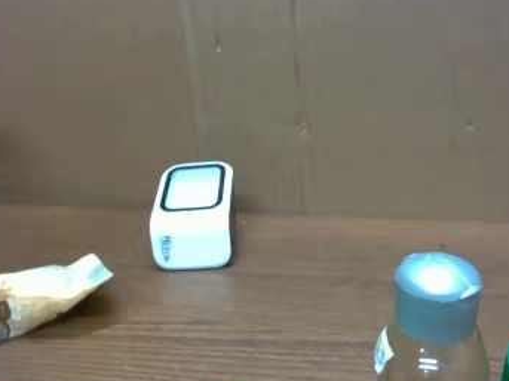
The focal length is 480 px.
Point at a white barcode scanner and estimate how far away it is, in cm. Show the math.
Pixel: (192, 215)
Edges: (152, 215), (233, 215)
Size in pixels = 233 − 152 = 81 px
Actual size ≈ 9.2 cm
Distance from the camera = focal length × actual size ÷ size in pixels = 480 × 9.2 ÷ 81 = 54.5 cm
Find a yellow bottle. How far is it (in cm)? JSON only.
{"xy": [432, 366], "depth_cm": 17.9}
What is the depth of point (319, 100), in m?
0.582
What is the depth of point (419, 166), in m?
0.574
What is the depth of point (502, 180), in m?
0.547
